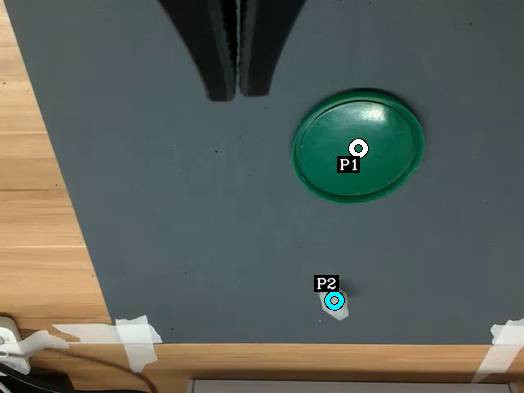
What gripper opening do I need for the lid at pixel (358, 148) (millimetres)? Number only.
85
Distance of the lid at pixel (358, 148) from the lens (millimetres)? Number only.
329
